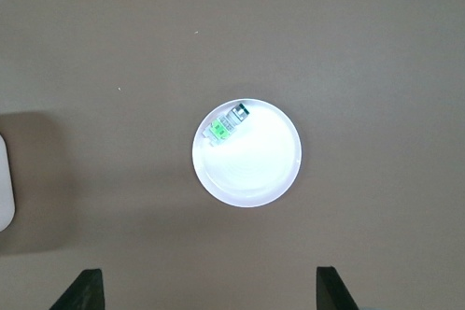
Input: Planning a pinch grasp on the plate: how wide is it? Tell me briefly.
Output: Approximately 18.4cm.
